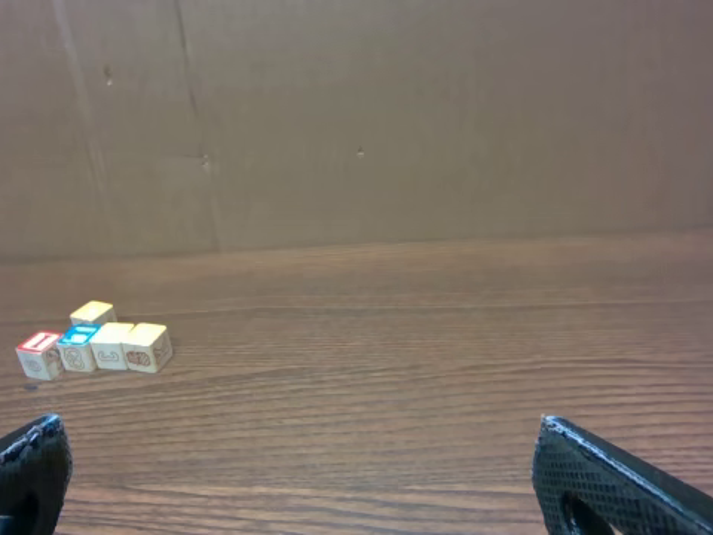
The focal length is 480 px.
- Would a 6 inches advance of the TCP along its approach vector fall short of the whitish block near (37, 351)? (yes/no)
- yes
- Would a 30 inches advance of the TCP along its approach vector fall short of the pale yellow block near (146, 347)? (yes/no)
- no
- How far must the arm move sideways so the gripper is aligned with the pale yellow block near (146, 347)? No need to be exact. Say it as you would aloud.
- five inches to the left
- Estimate the left/right move needed to align the gripper with the whitish block near (37, 351). No need to be exact. Say it as you would aloud.
- nine inches to the left
